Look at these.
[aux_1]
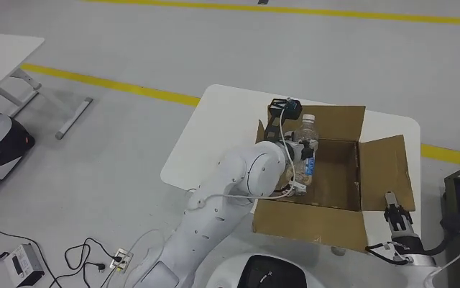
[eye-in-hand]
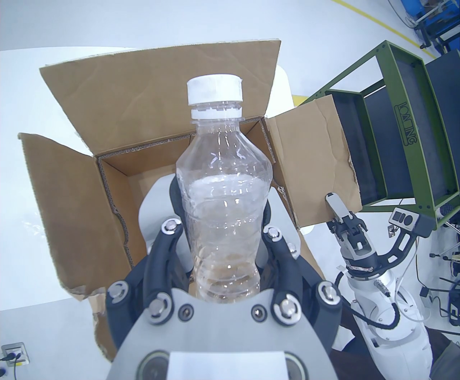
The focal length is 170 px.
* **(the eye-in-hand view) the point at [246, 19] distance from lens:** 102.3 cm
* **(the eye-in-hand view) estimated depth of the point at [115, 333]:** 5.8 cm
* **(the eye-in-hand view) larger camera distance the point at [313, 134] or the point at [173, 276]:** The point at [313, 134]
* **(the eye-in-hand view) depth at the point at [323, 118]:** 30.9 cm
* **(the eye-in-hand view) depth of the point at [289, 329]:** 5.5 cm
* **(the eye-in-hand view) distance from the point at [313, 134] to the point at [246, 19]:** 121.0 cm
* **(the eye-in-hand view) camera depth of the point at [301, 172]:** 32.4 cm
